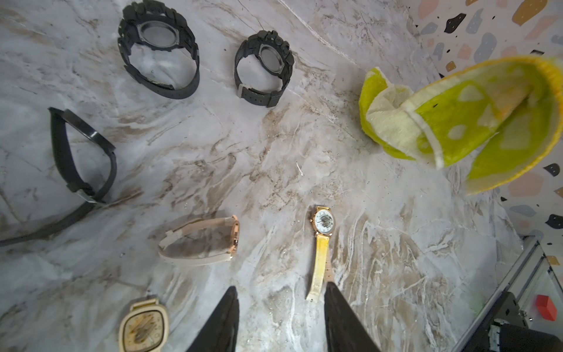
Pushing the yellow-strap watch at (323, 223) to the tan square-dial watch at (142, 327) moves it, in depth from the camera, closer
direction to move the rose-gold watch at (201, 241) to reach the yellow-strap watch at (323, 223), left or right: right
On the horizontal axis of the image, the tan square-dial watch at (142, 327) is positioned relative to the gripper on the left.
To line up with the gripper, the slim black watch at (81, 155) should be shifted sideways, as seen in the image, to the right.
Toward the rose-gold watch at (201, 241), the tan square-dial watch at (142, 327) must move in the image in this vertical direction: up.
